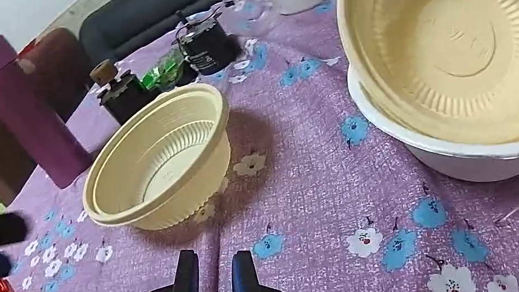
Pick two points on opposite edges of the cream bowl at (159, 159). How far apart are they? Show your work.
True size ≈ 12.9 cm
Edge pixels: (103, 226), (227, 101)
Size in pixels = √((227 − 103)² + (226 − 101)²) = 176 px
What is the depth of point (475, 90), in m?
0.166
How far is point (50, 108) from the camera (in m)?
0.406
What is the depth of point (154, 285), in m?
0.232
